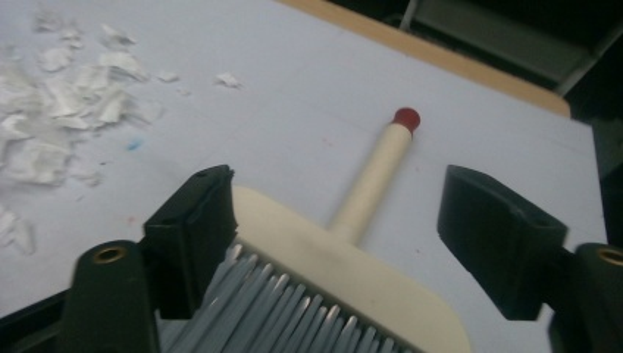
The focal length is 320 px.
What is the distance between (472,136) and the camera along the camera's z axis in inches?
11.45

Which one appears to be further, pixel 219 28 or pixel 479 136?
pixel 219 28

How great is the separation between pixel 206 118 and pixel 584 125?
37.9cm

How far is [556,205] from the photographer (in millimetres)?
254

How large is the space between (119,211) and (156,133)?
0.066 m

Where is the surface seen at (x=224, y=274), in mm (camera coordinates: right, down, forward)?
(-43, 48, 157)

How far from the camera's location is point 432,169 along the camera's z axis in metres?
0.254

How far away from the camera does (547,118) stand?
1.086 feet

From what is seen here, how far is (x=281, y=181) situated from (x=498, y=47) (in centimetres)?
157.1

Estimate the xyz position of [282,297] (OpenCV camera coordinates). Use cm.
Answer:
(-1.4, 5.9, 15.5)

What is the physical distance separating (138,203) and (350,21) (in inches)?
14.11

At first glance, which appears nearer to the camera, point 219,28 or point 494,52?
point 219,28

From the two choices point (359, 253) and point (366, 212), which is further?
point (366, 212)

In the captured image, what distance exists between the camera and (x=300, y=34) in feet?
1.146

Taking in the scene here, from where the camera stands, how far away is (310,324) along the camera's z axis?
0.150m

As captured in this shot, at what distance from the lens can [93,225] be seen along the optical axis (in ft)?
0.583

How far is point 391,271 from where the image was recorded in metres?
0.166
